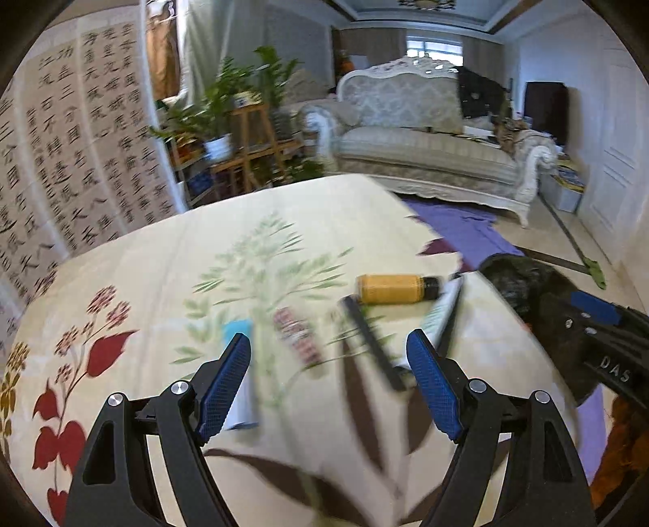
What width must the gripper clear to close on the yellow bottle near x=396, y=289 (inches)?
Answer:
1.0in
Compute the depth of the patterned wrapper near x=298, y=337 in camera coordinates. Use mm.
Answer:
176mm
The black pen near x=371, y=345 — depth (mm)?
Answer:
175mm
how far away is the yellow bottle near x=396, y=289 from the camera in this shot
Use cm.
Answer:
19.5cm
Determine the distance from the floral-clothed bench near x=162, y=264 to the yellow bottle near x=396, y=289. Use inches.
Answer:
11.4in
